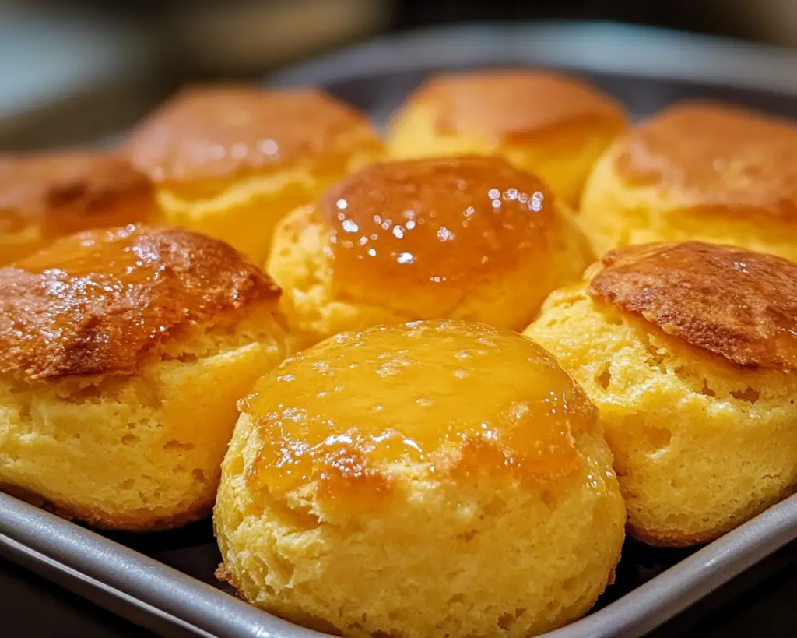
<question>Please report the distance between the lens and the cornbread muffin at <424, 247>. Use m.</question>
<answer>About 0.273 m.</answer>
<question>From end to end, how long is the cornbread muffin at <424, 247> in m?</question>
<answer>About 0.068 m.</answer>
